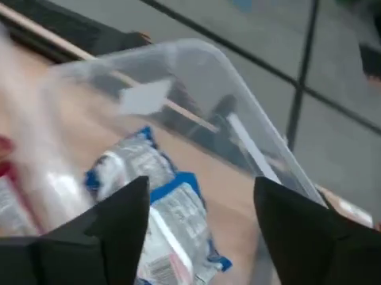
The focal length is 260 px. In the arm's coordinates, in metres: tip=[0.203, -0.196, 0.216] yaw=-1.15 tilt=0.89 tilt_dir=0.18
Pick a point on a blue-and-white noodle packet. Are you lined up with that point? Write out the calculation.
Blue-and-white noodle packet: at (159, 197)
Spot straight below the gripper: (135, 248)
Gap right in the image ≈ 0.013 m
Gap up in the image ≈ 0.044 m
Image right, in the arm's axes = (cos(yaw), sin(yaw)) = (cos(-1.15), sin(-1.15)) = (0.408, -0.913)
Image up, in the arm's axes = (-sin(yaw), cos(yaw)) = (0.913, 0.408)
Move = gap right × image right + gap up × image up = 0.013 × (0.408, -0.913) + 0.044 × (0.913, 0.408) = (0.045, 0.006) m
Target = tip + move = (0.203, -0.196) + (0.045, 0.006) = (0.248, -0.190) m
Distance to move = √(0.045² + 0.006²) = 0.045 m
Lined up (within 0.02 m)? 0.045 ≥ 0.02, so no
